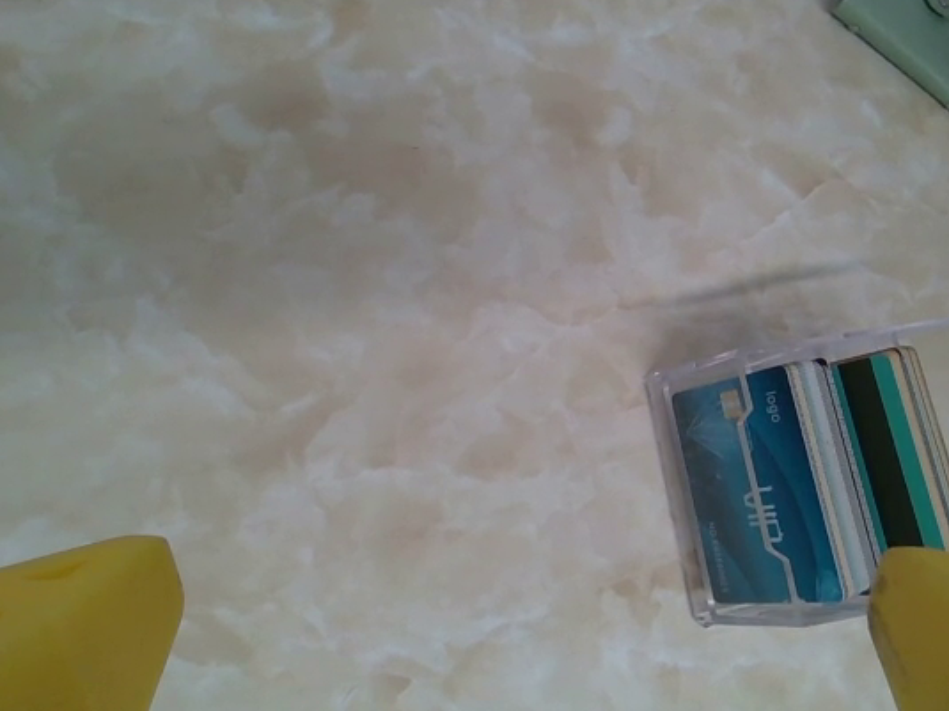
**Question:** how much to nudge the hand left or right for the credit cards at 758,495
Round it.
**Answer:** Right: 9 centimetres.

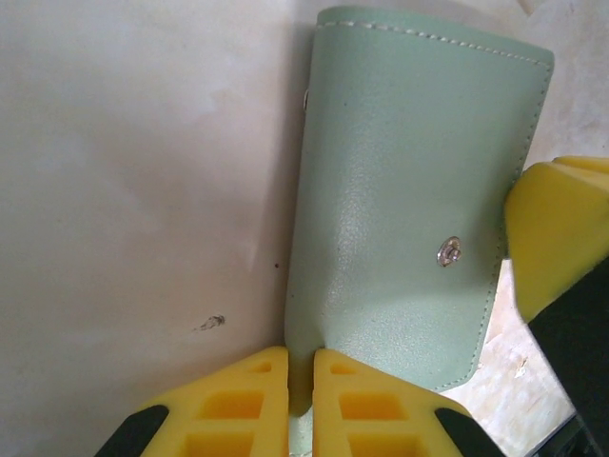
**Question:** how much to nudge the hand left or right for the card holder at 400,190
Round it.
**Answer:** Right: 2 centimetres.

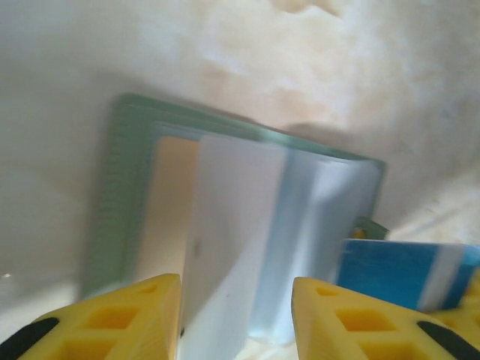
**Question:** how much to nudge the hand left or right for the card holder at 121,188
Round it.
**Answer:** Left: 4 centimetres.

